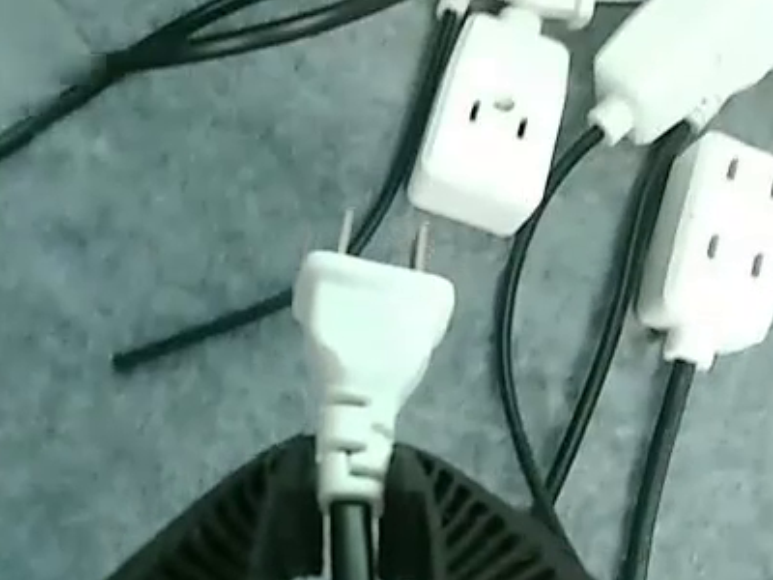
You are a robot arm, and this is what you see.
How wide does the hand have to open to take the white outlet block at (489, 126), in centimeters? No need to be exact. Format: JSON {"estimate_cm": 3}
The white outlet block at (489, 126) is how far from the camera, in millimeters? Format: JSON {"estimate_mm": 203}
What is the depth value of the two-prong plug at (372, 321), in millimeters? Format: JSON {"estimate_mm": 135}
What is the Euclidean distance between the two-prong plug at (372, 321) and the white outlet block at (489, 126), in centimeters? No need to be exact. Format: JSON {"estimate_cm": 8}
